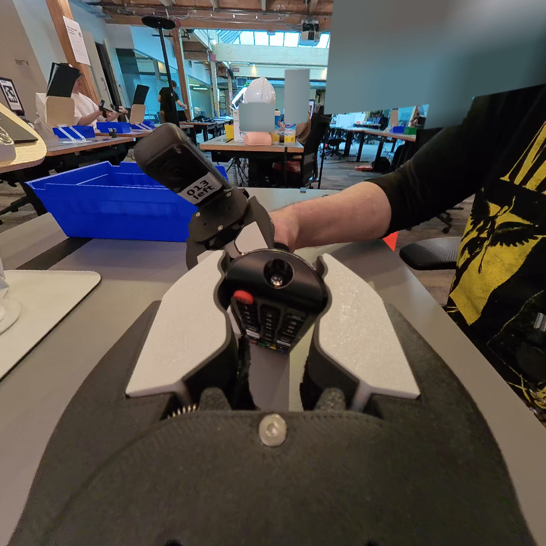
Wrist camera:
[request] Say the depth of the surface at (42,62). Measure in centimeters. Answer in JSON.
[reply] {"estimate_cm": 451.8}
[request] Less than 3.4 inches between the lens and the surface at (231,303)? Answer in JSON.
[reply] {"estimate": false}
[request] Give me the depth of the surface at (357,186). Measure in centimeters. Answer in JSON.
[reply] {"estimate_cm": 37.1}
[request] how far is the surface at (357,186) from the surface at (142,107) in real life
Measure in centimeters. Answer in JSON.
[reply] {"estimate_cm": 373.8}
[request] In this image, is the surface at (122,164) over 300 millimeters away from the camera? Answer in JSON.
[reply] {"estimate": true}
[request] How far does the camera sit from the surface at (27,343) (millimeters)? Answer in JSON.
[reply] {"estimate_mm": 236}
